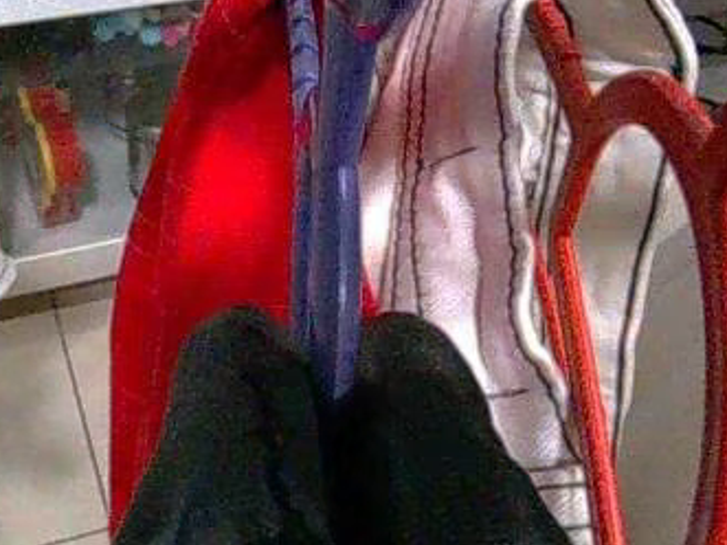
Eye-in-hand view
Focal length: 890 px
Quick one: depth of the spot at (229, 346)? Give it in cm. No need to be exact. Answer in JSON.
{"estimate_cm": 8}
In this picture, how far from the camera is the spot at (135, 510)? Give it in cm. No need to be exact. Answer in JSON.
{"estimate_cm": 6}
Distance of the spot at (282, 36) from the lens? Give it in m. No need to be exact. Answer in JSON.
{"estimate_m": 0.15}
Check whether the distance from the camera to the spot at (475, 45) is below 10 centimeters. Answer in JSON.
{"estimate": false}
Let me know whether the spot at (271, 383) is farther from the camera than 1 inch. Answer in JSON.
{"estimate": true}
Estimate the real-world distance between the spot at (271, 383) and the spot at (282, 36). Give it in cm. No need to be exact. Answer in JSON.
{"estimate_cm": 9}
